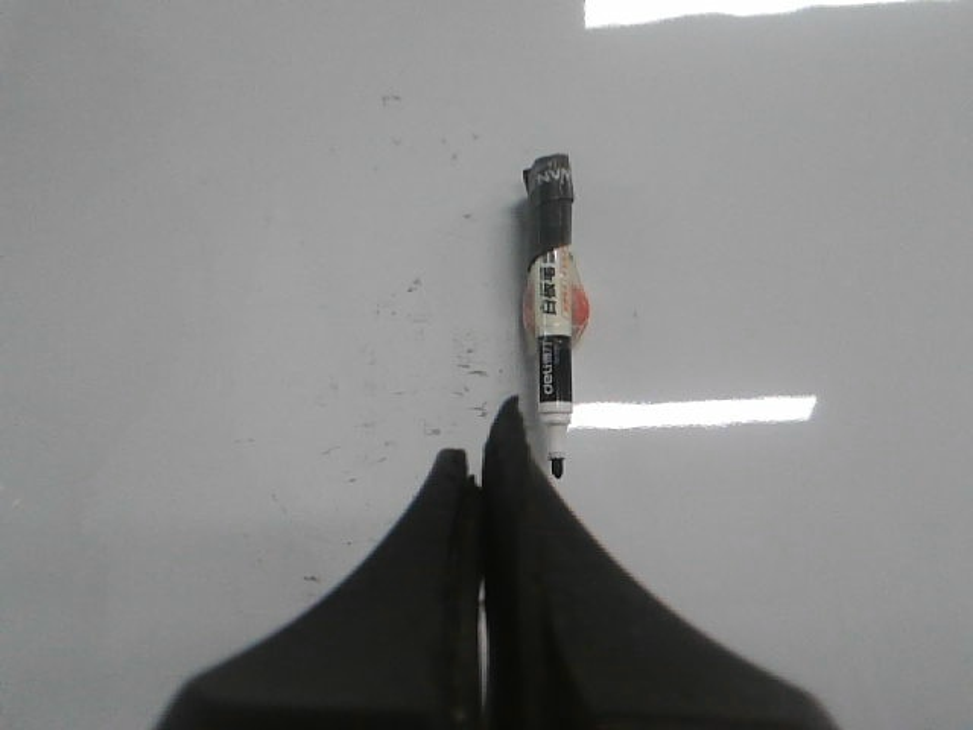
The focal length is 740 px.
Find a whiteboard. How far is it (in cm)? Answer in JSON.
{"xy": [183, 230], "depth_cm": 35.3}
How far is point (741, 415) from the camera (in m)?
0.33
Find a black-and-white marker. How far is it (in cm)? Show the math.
Position in the image: (551, 304)
Edge pixels: (547, 157), (561, 473)
Apparent span = √((561 - 547)² + (473 - 157)²) = 316 px
True span ≈ 13.6 cm
Depth = focal length × true span / apparent span = 740 × 13.6 / 316 = 31.8 cm
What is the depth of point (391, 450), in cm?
33.1
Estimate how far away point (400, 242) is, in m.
0.35
